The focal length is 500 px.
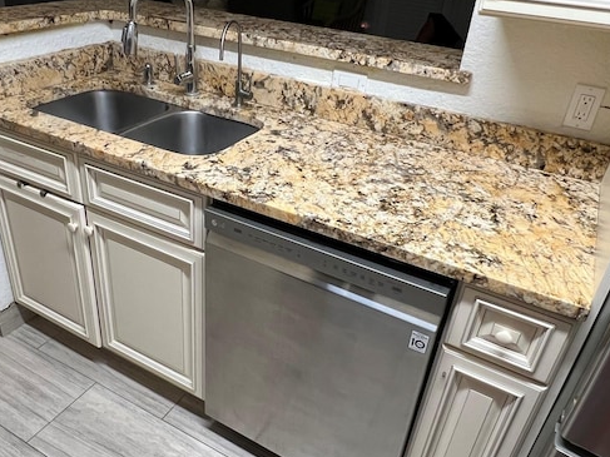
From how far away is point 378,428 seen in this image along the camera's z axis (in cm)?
122

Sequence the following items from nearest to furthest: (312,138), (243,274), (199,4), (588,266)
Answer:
1. (588,266)
2. (243,274)
3. (312,138)
4. (199,4)

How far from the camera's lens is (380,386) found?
1162 mm

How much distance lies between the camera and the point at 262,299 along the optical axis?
1.22m

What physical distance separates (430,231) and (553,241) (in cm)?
26

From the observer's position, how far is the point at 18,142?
57.5 inches

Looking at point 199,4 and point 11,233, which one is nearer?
point 11,233

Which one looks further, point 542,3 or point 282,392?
point 282,392

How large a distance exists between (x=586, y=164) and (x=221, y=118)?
1065mm

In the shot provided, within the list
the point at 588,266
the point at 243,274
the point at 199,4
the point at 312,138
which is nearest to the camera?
the point at 588,266

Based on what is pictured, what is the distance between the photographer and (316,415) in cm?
130

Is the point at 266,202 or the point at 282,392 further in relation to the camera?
the point at 282,392

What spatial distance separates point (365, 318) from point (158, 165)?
619 millimetres

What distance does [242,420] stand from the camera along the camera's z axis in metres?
1.46

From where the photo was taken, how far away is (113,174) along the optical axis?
133 cm

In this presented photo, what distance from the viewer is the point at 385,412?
1.19 m

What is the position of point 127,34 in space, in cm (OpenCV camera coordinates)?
(-50, -55, 139)

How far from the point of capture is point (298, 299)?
1.16m

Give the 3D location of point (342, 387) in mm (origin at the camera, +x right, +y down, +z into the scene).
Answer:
(89, 382, 1216)

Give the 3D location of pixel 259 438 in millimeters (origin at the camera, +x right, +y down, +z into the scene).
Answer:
(-133, 616, 1466)

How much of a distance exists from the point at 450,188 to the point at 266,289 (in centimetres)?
51

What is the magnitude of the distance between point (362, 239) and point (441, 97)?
0.65 metres

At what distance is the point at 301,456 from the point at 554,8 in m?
1.25
